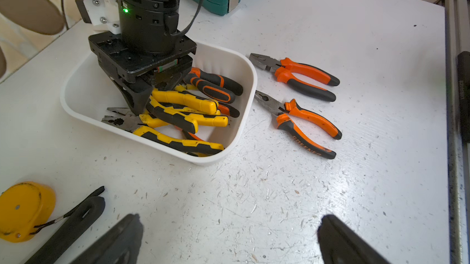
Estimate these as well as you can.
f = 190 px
In the wrist camera, up or down from the end effector centerline, how far is the dark tool handle near [60, 238] (centimeters)? Digits only. Count down as positive. -> 12.6
On which side, left or right, of the fingers is the dark tool handle near [60, 238]? -> left
Suppose you drive the end effector forward by 20 cm. Would you still come up short of the yellow tape measure near [17, 212]? (yes/no) -> no
